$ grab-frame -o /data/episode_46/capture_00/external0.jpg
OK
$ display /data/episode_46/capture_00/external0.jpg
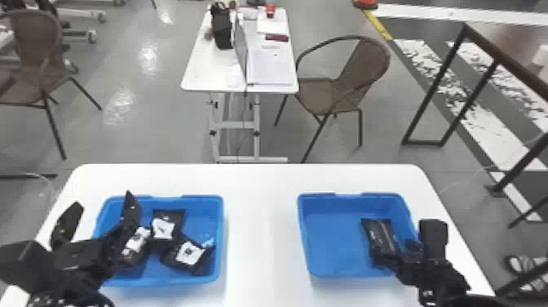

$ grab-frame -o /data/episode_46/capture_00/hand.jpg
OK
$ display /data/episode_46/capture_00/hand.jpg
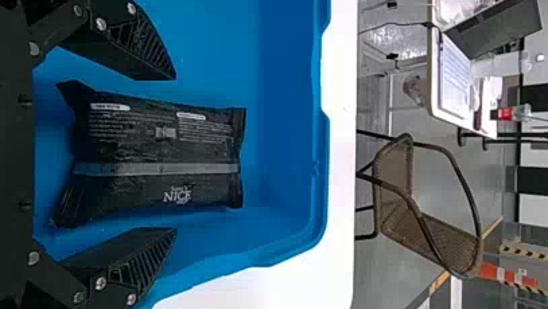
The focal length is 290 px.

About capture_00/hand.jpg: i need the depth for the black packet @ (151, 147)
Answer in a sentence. Seen from the camera, the black packet @ (151, 147) lies at a depth of 18.9 cm.
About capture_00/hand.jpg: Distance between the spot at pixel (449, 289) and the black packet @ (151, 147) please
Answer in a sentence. The distance separating the spot at pixel (449, 289) and the black packet @ (151, 147) is roughly 407.9 cm.
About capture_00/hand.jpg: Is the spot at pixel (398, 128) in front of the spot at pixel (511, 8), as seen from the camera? Nope
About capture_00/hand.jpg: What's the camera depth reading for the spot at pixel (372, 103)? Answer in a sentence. The spot at pixel (372, 103) lies at roughly 207.7 cm from the camera.
